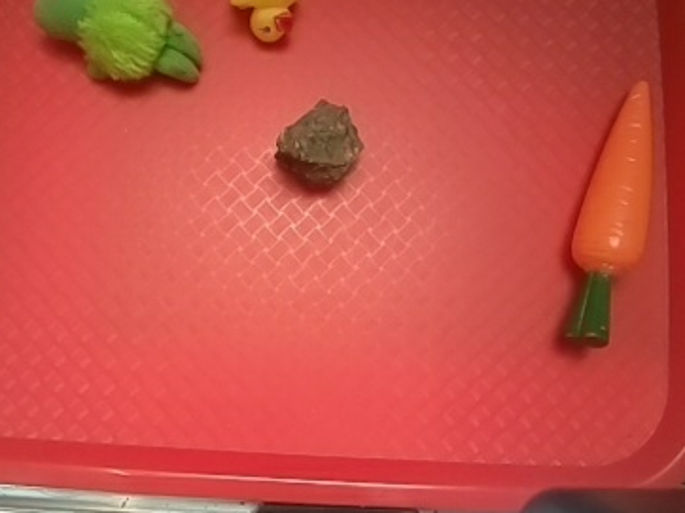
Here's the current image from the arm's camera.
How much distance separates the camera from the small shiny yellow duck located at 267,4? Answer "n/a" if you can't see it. Approx. 11.5 inches.
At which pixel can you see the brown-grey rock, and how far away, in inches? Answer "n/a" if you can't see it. 318,144, 10.9 inches
